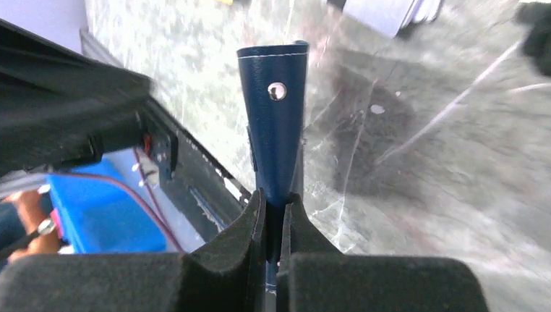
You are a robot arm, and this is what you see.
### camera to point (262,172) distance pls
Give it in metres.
0.123 m

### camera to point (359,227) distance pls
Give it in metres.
0.208 m

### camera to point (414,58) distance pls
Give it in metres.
0.152 m

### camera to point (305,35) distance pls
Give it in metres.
0.202 m

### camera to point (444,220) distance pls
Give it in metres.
0.162 m

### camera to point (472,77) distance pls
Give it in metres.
0.135 m

